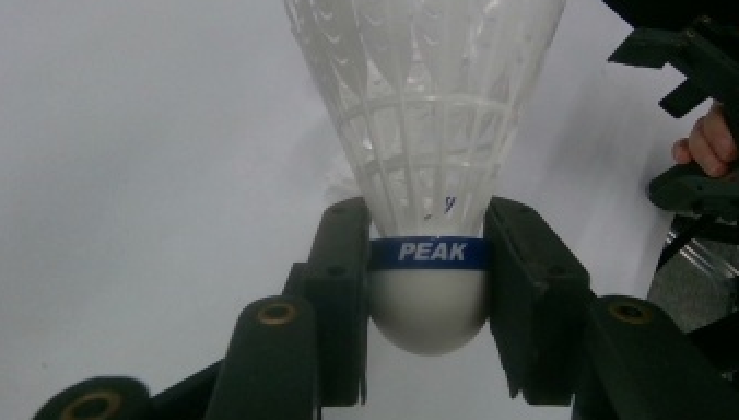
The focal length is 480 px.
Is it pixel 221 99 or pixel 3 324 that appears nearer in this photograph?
pixel 3 324

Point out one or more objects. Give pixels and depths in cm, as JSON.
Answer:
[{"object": "held shuttlecock", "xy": [427, 110], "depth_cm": 7.5}]

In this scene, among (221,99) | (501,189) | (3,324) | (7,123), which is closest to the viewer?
(3,324)

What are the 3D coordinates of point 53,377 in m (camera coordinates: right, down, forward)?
(-0.133, 0.070, 0.201)

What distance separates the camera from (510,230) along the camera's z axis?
0.08 metres

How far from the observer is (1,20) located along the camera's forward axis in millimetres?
246

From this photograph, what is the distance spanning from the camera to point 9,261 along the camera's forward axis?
0.691 feet

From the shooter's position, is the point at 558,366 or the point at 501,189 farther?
the point at 501,189

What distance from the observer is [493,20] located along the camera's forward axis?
0.07m

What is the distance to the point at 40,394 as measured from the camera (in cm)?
19.8

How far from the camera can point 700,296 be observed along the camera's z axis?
4.332 feet

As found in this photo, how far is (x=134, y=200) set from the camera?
23.8 centimetres

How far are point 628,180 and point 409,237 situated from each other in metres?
0.35

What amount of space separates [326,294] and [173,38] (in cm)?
25.6

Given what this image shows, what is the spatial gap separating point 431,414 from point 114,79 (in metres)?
0.24

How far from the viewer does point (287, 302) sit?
72 mm

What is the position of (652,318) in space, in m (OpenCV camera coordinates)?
(0.041, 0.016, 0.068)

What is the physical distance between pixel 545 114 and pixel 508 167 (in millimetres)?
66
